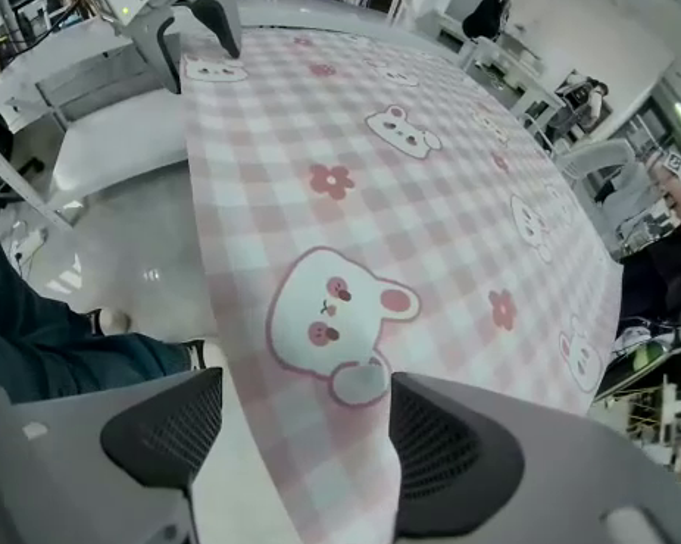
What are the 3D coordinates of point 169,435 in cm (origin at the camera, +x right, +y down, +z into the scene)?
(-5.0, 5.1, 4.7)

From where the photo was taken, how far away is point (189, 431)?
0.057 m

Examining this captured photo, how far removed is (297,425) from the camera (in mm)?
94

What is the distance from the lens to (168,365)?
45.4cm

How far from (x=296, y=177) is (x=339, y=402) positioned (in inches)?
5.61

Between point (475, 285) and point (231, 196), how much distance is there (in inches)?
7.31

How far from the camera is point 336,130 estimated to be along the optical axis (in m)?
0.180

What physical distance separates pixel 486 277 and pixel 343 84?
0.845 feet

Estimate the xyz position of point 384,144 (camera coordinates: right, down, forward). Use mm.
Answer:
(44, -117, 191)

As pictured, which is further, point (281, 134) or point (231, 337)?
point (281, 134)

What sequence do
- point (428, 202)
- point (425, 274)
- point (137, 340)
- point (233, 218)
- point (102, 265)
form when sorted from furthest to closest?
point (102, 265) > point (137, 340) > point (428, 202) > point (425, 274) > point (233, 218)

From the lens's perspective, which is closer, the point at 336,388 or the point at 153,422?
the point at 153,422

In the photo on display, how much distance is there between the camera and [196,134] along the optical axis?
134 mm

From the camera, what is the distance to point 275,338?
0.106 m

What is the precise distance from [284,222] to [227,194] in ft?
0.138

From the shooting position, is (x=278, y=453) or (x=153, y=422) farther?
(x=278, y=453)

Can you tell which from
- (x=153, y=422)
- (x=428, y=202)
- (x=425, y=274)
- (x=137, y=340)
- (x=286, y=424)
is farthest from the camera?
(x=137, y=340)

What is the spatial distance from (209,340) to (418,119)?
2.431ft

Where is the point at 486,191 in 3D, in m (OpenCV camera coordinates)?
(0.159, -0.084, 0.217)

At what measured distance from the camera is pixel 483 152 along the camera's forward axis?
25.5 cm

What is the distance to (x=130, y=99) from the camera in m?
0.649

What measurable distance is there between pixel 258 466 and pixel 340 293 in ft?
2.569

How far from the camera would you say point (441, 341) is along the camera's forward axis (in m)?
0.137
